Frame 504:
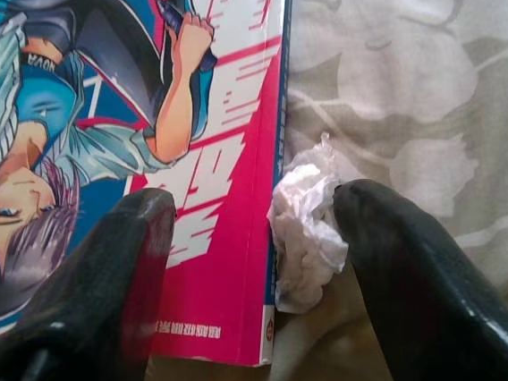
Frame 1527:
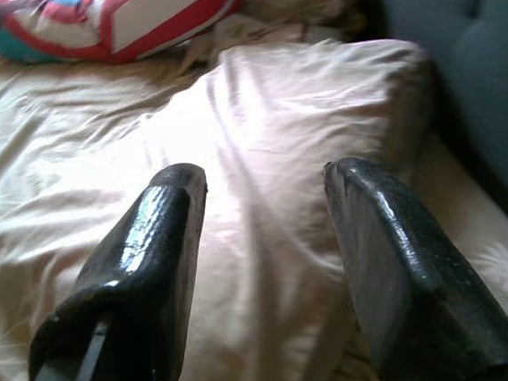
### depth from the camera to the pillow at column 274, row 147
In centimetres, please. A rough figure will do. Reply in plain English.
About 35 centimetres.

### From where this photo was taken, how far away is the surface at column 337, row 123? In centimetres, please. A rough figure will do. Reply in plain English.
Around 36 centimetres.

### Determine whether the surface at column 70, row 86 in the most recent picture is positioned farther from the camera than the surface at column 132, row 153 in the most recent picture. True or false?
true

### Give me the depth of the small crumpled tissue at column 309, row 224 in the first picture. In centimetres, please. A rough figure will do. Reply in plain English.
10 centimetres.

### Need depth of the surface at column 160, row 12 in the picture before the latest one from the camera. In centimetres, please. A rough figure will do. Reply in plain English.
Depth: 13 centimetres.

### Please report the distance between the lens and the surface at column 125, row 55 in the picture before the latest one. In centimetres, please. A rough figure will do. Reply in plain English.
The camera is 13 centimetres from the surface at column 125, row 55 in the picture before the latest one.

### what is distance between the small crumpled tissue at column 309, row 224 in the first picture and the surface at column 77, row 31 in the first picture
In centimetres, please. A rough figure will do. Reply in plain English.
Approximately 12 centimetres.

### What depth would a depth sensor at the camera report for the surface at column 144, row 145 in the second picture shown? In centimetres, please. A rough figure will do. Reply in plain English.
Somewhere near 41 centimetres.

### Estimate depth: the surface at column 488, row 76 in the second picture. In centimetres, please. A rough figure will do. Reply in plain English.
Its depth is about 40 centimetres.

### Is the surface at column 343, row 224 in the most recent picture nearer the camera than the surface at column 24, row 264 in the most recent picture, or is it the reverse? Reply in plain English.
the surface at column 343, row 224 in the most recent picture

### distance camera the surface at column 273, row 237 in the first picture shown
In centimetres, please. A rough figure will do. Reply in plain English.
10 centimetres or so.

